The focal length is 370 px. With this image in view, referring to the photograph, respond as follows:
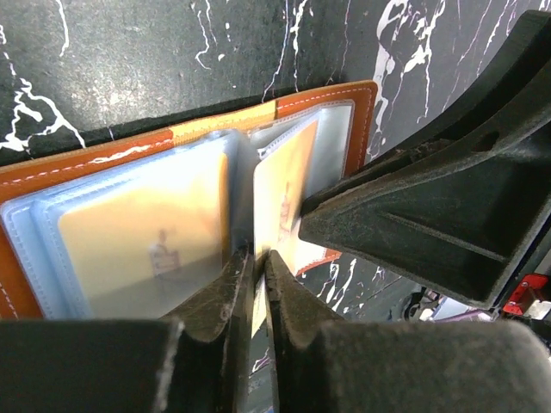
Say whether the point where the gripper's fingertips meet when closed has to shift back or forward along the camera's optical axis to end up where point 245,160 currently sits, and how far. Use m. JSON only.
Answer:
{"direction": "back", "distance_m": 0.020}

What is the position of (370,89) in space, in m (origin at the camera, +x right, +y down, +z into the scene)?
(0.043, -0.052, 0.169)

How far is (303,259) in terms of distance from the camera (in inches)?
7.41

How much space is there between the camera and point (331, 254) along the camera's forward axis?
0.206 metres

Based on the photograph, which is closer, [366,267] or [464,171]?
[464,171]

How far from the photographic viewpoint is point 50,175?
0.092m

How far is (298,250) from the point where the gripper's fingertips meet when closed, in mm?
36

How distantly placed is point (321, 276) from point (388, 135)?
0.095m

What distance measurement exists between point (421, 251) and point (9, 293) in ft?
0.469

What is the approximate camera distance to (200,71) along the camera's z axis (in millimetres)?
115

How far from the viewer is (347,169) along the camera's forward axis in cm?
18.5

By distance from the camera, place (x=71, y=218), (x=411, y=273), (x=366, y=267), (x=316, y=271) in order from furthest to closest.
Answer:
1. (x=366, y=267)
2. (x=316, y=271)
3. (x=411, y=273)
4. (x=71, y=218)

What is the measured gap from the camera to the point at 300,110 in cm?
14.7

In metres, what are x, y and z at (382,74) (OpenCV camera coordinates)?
(0.052, -0.064, 0.182)

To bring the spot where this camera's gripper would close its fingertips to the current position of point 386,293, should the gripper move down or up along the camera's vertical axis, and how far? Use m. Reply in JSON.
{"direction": "down", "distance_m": 0.063}

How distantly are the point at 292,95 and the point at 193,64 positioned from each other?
44 mm

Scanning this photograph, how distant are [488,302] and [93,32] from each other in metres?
0.157

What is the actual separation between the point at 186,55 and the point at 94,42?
27 millimetres

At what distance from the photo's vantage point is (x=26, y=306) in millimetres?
100

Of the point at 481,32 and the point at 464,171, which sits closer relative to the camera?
the point at 464,171

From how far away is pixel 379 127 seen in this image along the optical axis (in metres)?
0.203

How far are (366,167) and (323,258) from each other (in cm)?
6.1

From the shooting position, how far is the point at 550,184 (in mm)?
118

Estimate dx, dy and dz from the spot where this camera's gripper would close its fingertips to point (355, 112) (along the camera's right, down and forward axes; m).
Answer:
(0.043, -0.062, 0.020)

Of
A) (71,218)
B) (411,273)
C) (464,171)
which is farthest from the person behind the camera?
(411,273)

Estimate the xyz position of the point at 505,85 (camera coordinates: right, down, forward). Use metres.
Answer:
(0.084, -0.044, 0.137)

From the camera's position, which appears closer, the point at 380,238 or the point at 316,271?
the point at 380,238
